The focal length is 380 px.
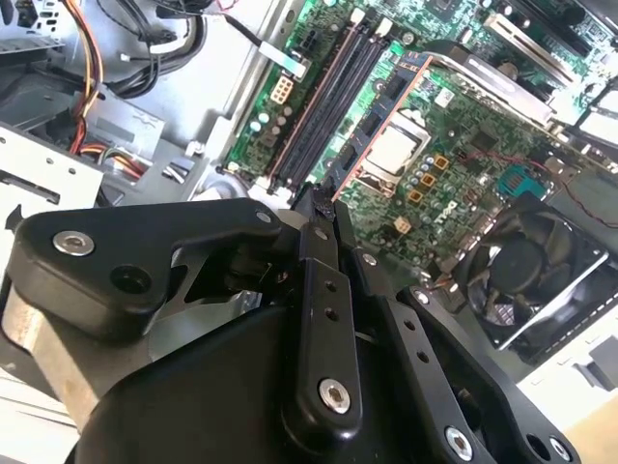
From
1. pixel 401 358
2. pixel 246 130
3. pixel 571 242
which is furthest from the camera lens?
pixel 246 130

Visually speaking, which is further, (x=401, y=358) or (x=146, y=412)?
(x=401, y=358)

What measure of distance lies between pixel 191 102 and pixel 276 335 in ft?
0.949

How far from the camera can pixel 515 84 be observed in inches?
9.52

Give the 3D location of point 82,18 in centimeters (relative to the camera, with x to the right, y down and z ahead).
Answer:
(-14.3, -13.5, 24.0)

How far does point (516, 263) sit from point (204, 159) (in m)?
0.263

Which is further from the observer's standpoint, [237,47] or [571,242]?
[237,47]

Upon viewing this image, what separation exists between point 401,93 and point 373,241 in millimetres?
225

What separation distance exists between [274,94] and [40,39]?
168 millimetres

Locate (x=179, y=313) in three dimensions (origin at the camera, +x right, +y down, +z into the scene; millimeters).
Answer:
(-33, 21, 96)

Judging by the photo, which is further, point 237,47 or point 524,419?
point 237,47

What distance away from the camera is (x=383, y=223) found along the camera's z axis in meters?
0.368

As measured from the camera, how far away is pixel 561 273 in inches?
9.53

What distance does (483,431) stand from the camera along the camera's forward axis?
8.4 centimetres

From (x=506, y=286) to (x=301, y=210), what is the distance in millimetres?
200

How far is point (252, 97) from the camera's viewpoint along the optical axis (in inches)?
12.43

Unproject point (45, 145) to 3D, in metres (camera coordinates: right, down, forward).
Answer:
(-0.121, -0.040, 0.175)

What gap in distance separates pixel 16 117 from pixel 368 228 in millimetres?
281

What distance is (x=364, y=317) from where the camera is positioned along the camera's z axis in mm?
102

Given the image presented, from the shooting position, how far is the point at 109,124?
269mm

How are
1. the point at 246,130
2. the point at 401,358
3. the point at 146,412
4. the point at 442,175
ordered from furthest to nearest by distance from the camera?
the point at 442,175 → the point at 246,130 → the point at 401,358 → the point at 146,412

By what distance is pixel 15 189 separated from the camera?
18.3 centimetres

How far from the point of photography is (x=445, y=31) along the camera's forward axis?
28.6 cm
